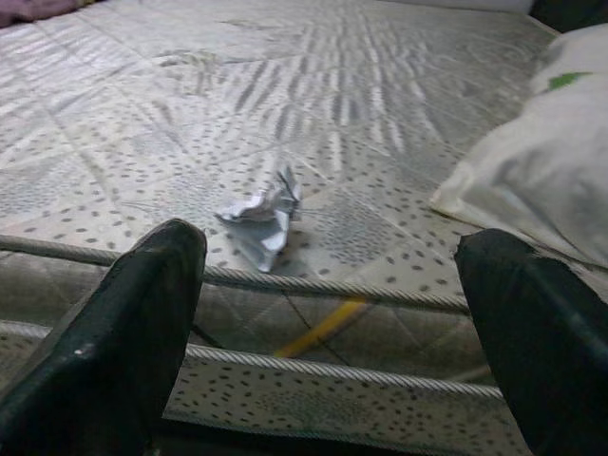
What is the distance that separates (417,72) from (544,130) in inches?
17.23

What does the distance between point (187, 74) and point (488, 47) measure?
712 millimetres

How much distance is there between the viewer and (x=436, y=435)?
1.148 feet

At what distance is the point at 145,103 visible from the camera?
52.2 cm

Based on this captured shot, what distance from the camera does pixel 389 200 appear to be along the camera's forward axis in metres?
0.383

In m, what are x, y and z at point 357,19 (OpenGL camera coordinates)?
(0.144, 0.546, -1.026)

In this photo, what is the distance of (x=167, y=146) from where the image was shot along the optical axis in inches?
17.11

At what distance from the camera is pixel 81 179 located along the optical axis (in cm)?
37.5

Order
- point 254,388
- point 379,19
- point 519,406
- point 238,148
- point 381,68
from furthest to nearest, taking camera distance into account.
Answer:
1. point 379,19
2. point 381,68
3. point 238,148
4. point 254,388
5. point 519,406

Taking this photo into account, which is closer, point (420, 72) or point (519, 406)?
point (519, 406)

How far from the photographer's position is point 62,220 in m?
0.328

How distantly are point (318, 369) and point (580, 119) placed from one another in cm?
29.7

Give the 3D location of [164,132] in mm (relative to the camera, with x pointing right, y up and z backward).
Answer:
(-165, 110, -460)

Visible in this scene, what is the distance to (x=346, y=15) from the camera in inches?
41.64

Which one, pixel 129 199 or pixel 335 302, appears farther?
pixel 129 199

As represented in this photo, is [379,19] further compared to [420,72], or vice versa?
[379,19]

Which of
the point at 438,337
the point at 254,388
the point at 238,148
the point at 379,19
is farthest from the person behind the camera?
the point at 379,19

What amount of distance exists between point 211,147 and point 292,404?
0.922 feet

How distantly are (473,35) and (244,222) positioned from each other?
0.985 m

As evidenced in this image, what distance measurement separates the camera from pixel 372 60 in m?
0.759

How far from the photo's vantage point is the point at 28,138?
43.0 centimetres

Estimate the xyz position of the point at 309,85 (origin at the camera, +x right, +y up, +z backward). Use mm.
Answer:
(9, 221, -616)

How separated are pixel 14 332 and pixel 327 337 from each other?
0.252 meters
